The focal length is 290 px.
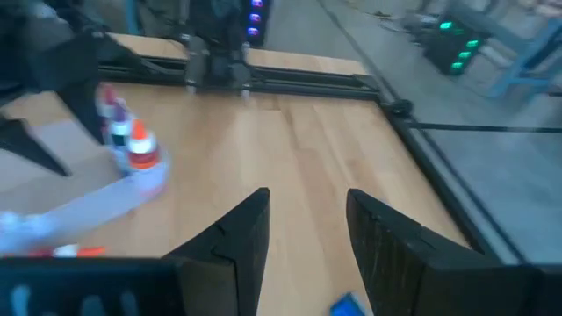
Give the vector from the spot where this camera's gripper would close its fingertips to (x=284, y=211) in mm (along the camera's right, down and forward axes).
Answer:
(-4, 58, 301)

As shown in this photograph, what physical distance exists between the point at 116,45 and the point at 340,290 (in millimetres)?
376

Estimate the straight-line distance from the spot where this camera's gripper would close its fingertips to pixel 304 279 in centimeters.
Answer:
27.1

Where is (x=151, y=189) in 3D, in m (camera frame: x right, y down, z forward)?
(-0.165, 0.040, 0.366)

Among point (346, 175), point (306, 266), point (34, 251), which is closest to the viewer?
point (34, 251)

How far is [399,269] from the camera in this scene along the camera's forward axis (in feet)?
0.219

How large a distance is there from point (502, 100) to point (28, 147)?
143.08 inches

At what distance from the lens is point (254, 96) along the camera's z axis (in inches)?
23.43

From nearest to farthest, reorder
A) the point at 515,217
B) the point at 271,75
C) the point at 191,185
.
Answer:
the point at 191,185
the point at 271,75
the point at 515,217

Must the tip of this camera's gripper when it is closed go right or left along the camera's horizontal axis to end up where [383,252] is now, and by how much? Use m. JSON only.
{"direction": "right", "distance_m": 0.017}

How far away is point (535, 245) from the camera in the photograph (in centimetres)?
160.8

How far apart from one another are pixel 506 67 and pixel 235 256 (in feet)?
11.569

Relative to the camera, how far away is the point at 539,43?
244.7cm

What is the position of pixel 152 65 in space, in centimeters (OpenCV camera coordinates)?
(-23.9, -17.5, 53.5)

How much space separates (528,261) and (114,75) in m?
2.012

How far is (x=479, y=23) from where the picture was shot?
9.148ft

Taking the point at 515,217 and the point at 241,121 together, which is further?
the point at 515,217

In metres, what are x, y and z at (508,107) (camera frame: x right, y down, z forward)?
(2.245, -0.498, 2.773)

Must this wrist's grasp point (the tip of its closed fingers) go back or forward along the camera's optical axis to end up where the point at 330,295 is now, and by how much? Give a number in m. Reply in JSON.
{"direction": "forward", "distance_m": 0.231}

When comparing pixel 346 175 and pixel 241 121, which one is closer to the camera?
pixel 346 175

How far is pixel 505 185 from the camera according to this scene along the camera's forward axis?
1.930 metres

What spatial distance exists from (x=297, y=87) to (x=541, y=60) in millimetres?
3300

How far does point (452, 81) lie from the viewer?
115.41 inches

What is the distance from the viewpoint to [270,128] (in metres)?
0.533

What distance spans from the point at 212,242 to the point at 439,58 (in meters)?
3.668

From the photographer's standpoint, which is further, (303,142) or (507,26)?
(507,26)

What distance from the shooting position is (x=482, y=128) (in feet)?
7.897
